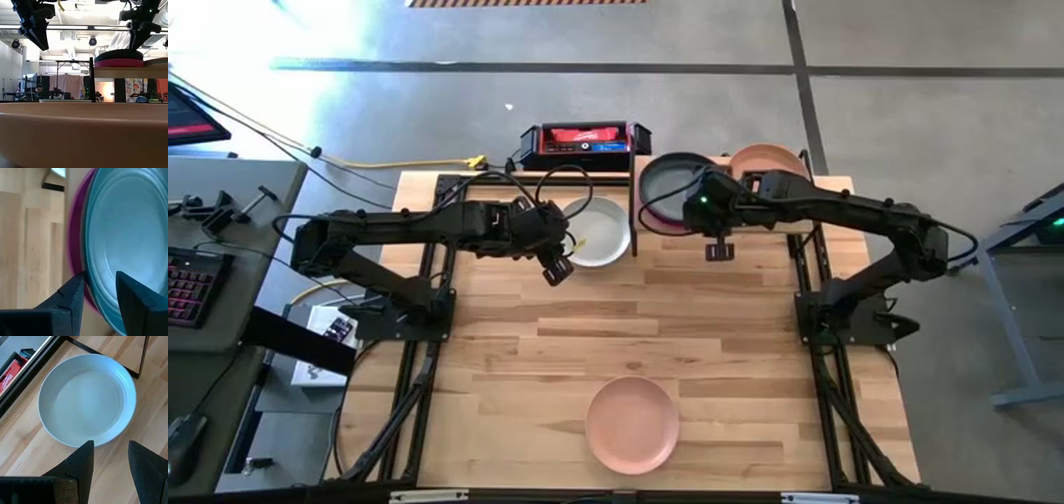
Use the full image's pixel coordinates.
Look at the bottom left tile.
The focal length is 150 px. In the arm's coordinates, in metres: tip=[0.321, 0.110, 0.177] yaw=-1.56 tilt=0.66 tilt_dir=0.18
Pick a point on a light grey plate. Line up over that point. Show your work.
Light grey plate: at (86, 399)
Spot straight below the gripper: (118, 459)
Error right in the picture ≈ -0.062 m
Error up in the picture ≈ 0.125 m
Picture right, in the arm's axes = (cos(yaw), sin(yaw)) = (cos(-1.56), sin(-1.56)) = (0.011, -1.000)
Picture up, in the arm's axes = (-sin(yaw), cos(yaw)) = (1.000, 0.011)
Move = error right × picture right + error up × picture up = -0.062 × (0.011, -1.000) + 0.125 × (1.000, 0.011) = (0.124, 0.063) m
Target = tip + move = (0.321, 0.110) + (0.124, 0.063) = (0.445, 0.173) m
Length of the move = √(0.124² + 0.063²) = 0.139 m
Lined up already (within 0.02 m)? 0.139 ≥ 0.02, so no
